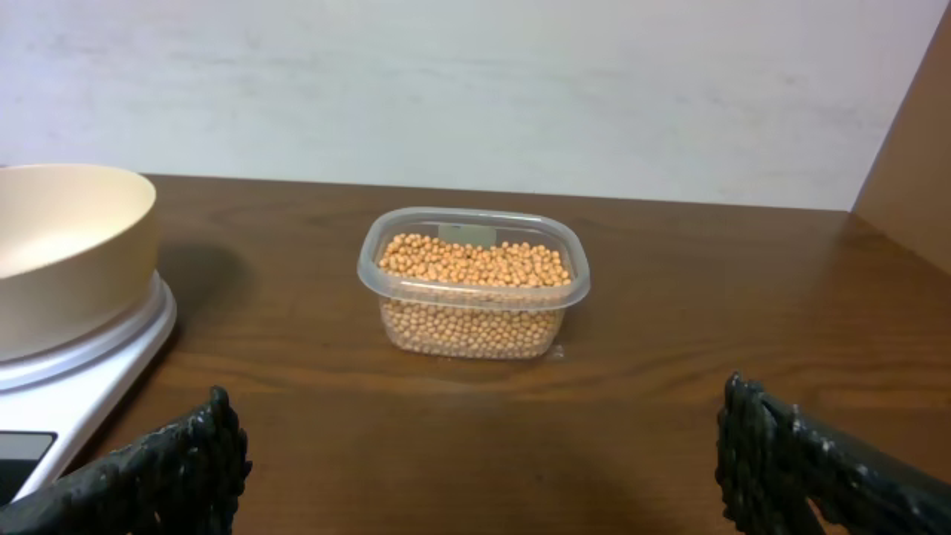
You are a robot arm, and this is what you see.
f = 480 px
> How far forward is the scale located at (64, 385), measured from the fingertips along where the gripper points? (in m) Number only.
0.150
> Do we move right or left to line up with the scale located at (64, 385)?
left
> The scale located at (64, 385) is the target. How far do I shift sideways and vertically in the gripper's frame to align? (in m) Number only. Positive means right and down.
[-0.237, 0.108]
